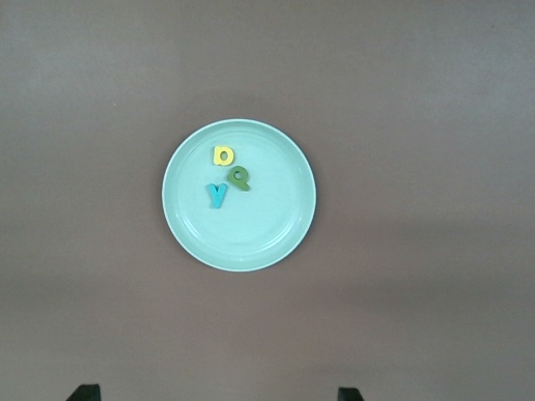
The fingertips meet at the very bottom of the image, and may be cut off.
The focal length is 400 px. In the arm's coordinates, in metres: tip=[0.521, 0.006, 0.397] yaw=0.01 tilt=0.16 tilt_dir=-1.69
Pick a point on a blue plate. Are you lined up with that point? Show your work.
Blue plate: at (236, 218)
Spot straight below the gripper: (244, 215)
Offset right in the picture ≈ -0.010 m
Offset up in the picture ≈ -0.003 m
Picture right, in the arm's axes = (cos(yaw), sin(yaw)) = (cos(0.01), sin(0.01)) = (1.000, 0.010)
Picture up, in the arm's axes = (-sin(yaw), cos(yaw)) = (-0.010, 1.000)
Move = offset right × picture right + offset up × picture up = -0.010 × (1.000, 0.010) + (-0.003) × (-0.010, 1.000) = (-0.010, -0.003) m
New position = tip + move = (0.521, 0.006) + (-0.010, -0.003) = (0.511, 0.003) m
Distance to move = √((-0.010)² + (-0.003)²) = 0.010 m
Lined up (within 0.02 m)? 0.010 < 0.02, so yes
